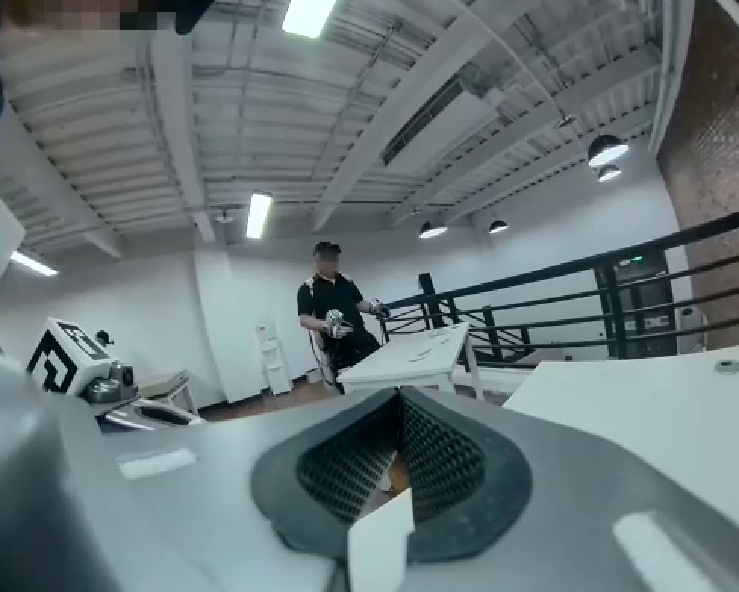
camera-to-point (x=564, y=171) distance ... 3.6 m.
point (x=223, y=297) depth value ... 3.5 m.
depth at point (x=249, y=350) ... 3.6 m.
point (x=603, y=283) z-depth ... 3.5 m.
